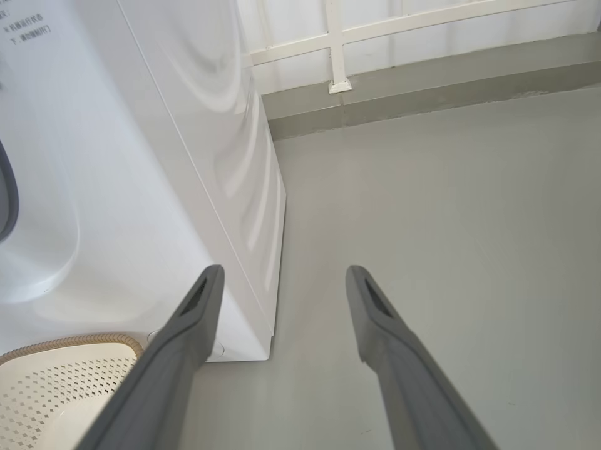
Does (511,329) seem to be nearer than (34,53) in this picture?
No

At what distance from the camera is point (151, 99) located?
0.797 feet

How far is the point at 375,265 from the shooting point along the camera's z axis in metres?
0.597

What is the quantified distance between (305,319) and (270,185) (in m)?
0.285

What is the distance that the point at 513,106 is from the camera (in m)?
0.927

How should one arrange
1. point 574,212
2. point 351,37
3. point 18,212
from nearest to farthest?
point 18,212
point 574,212
point 351,37

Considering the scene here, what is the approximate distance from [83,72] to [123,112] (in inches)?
1.26

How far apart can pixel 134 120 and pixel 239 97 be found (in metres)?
0.311

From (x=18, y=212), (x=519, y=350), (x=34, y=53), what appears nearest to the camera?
(x=34, y=53)

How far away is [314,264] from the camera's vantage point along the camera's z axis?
61.9 centimetres

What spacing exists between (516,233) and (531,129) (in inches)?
14.87

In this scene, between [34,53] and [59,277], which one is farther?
[59,277]

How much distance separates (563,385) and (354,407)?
0.272 meters

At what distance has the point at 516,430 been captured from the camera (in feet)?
1.217

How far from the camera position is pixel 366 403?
1.359 ft

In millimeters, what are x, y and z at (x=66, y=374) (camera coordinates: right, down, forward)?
(-376, 239, 442)

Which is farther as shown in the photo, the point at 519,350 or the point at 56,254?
the point at 519,350

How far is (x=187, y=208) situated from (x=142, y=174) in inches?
1.94

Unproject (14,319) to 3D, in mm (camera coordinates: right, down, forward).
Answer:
(-416, 136, 399)

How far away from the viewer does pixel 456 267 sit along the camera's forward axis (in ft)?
1.850

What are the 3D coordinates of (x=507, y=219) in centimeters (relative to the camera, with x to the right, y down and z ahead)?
(39.5, -1.0, 61.9)

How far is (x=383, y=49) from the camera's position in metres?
1.176

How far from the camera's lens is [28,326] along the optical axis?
0.411 meters
